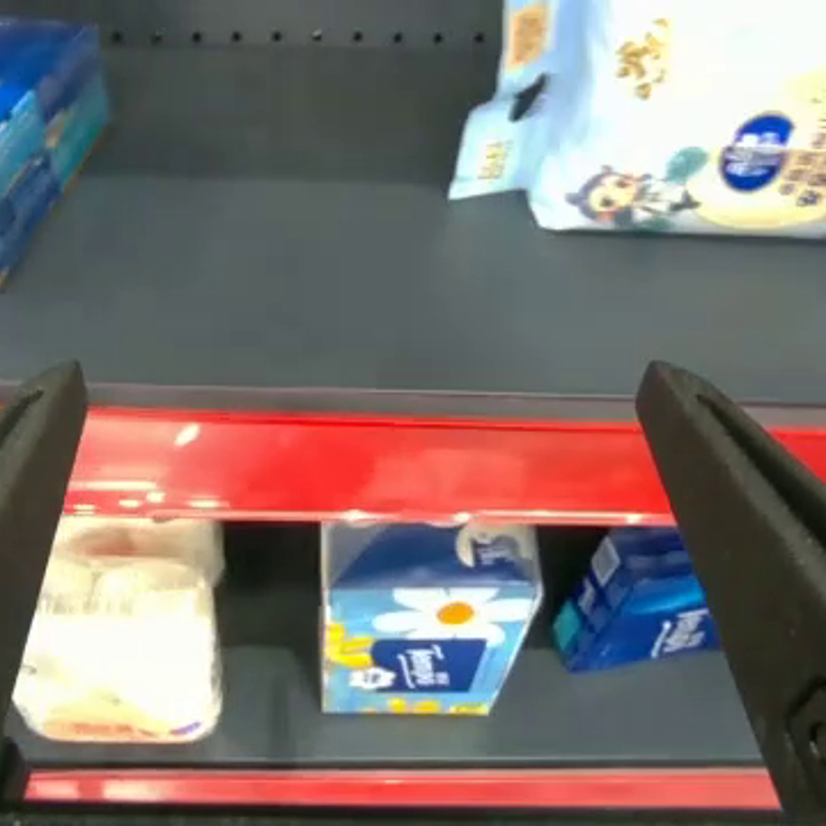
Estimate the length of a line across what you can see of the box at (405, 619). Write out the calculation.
Physical span ≈ 13.2 cm
Opposite edges: (324, 619), (528, 619)
Apparent span = 528 - 324 = 204 px
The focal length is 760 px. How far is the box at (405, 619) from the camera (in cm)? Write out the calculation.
Depth = focal length · physical span / apparent span = 760 · 13.2 / 204 = 49.2 cm
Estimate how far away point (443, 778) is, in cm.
59.0
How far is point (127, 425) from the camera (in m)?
0.267
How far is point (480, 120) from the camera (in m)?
0.330
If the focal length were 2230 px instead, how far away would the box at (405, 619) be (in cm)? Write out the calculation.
Depth = focal length · physical span / apparent span = 2230 · 13.2 / 204 = 144.3 cm
